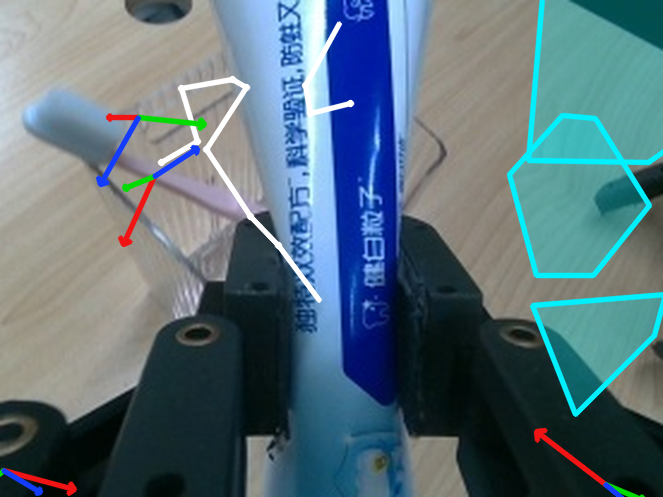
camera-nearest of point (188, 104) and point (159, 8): point (188, 104)
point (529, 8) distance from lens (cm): 44.4
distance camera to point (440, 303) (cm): 8.0
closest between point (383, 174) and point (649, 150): point (383, 174)
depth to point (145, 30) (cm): 36.7
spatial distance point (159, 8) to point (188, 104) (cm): 23.9
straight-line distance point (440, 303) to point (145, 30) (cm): 36.3
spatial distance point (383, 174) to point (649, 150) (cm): 37.0
